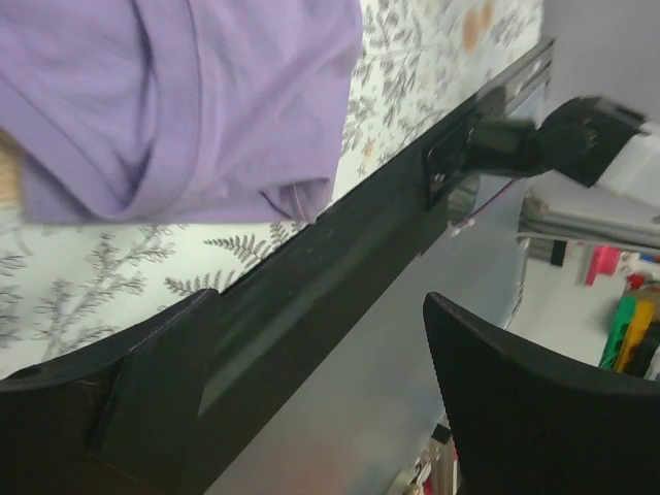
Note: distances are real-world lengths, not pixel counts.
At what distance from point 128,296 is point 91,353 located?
114 millimetres

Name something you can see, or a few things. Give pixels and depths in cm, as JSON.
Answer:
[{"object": "hem", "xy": [186, 124], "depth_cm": 18.6}, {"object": "dark rail", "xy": [340, 268], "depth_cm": 32.5}]

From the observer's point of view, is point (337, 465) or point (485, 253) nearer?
point (337, 465)

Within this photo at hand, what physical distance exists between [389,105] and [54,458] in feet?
1.020

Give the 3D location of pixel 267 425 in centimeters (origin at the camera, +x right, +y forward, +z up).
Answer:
(-4.1, 30.5, -13.2)

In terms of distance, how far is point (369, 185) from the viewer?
0.327 m

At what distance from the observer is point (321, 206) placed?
0.844 ft

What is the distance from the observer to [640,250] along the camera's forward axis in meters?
0.629

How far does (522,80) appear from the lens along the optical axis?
1.772 ft

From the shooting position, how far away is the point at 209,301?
141 millimetres

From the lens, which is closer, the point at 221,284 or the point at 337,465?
the point at 221,284

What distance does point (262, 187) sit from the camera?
0.228 m

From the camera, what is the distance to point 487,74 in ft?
1.480

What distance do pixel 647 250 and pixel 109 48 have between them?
75.6 cm

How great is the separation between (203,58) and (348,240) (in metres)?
0.177

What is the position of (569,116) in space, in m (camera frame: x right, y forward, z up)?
(0.220, 0.355, 0.120)

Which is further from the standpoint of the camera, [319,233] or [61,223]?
[319,233]

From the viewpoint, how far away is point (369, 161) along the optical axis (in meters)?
0.318
